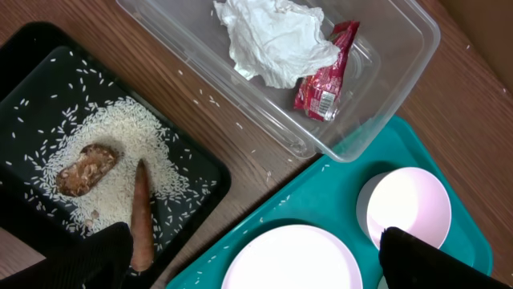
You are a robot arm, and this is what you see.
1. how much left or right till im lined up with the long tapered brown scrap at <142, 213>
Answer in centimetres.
13.0 cm left
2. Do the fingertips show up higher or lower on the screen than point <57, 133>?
lower
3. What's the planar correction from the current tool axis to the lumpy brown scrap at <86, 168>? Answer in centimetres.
18.4 cm left and 7.3 cm down
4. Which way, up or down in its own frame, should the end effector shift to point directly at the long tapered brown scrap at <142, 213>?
down
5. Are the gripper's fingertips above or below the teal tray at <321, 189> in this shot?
below
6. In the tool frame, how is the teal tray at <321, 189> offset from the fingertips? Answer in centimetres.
8.8 cm right, 13.7 cm down and 22.2 cm forward
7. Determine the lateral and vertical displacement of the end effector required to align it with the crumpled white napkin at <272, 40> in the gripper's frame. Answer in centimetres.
1.8 cm right and 4.9 cm up
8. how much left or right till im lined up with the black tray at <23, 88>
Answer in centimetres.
26.3 cm left
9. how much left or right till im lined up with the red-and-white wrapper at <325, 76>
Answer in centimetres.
8.7 cm right
